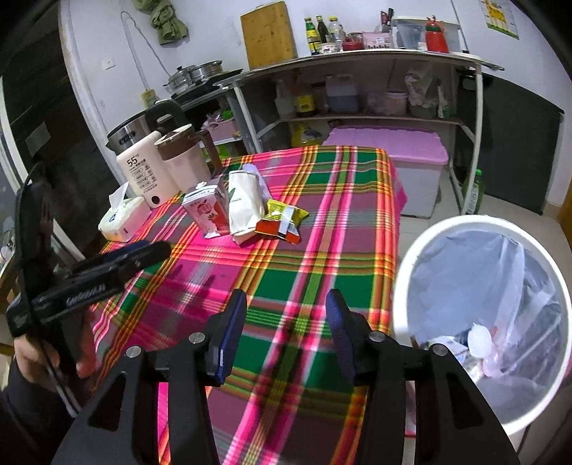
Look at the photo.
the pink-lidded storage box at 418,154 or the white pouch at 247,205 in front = the white pouch
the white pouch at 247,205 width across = 4.3cm
